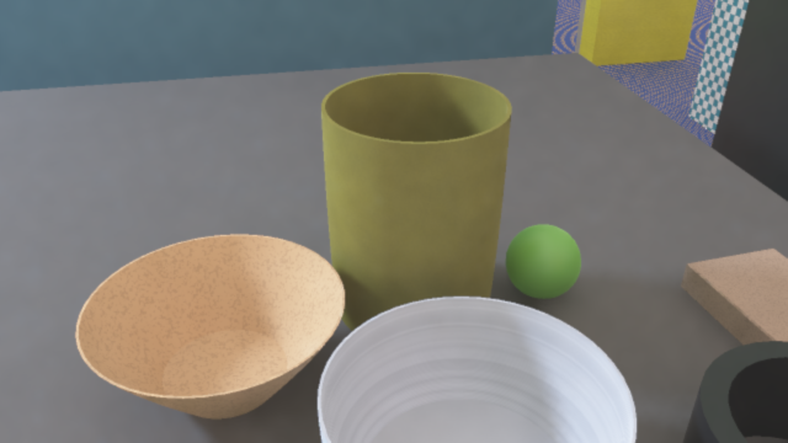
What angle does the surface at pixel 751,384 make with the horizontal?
90°.
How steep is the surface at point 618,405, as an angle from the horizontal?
86°.
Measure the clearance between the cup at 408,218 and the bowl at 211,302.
0.01 m.
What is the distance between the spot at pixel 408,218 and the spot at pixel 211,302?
0.12 m.
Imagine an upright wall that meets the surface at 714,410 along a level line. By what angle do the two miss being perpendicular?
0°.
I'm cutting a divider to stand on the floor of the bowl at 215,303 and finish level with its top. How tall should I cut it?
0.04 m.
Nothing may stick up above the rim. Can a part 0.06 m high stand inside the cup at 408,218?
Yep.
